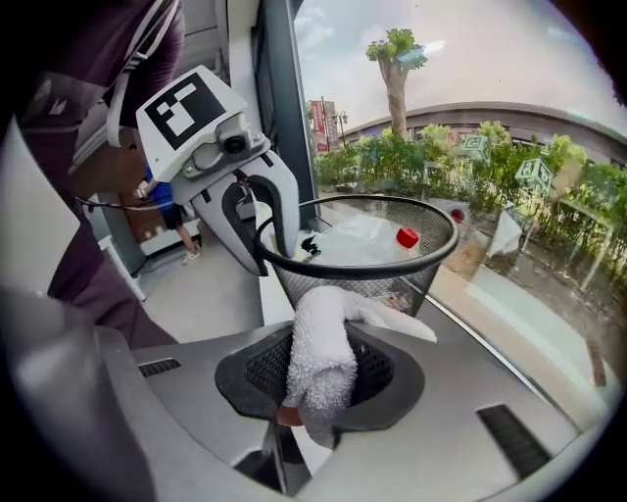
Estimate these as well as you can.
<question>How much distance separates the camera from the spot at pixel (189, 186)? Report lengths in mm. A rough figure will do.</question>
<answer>101</answer>
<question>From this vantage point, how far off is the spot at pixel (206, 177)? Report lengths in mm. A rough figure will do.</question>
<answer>105</answer>
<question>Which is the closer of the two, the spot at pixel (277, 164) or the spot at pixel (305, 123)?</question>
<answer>spot at pixel (277, 164)</answer>
